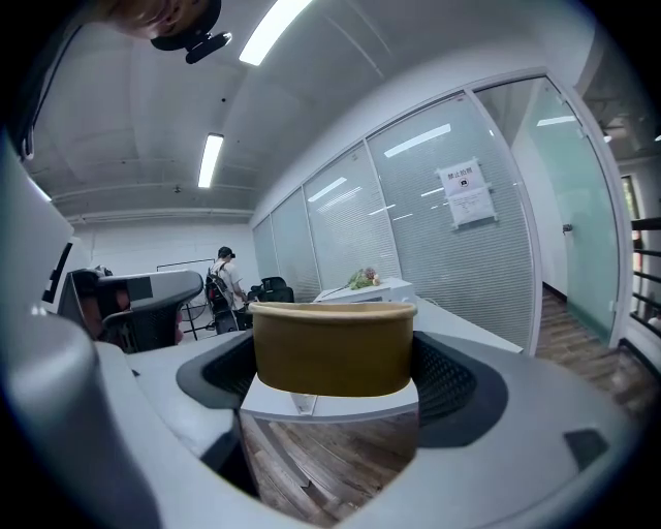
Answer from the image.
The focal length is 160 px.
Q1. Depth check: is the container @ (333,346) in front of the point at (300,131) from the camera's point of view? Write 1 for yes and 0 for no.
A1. 1

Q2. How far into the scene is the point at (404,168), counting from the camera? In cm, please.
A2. Looks like 127.8 cm.

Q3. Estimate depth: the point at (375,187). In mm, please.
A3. The camera is 1519 mm from the point at (375,187).

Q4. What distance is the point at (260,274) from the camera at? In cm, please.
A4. Its depth is about 393.9 cm.

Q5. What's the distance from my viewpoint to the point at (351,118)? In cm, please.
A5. Somewhere near 153.6 cm.

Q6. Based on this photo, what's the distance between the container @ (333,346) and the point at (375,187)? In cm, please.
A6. Around 172.8 cm, point to point.

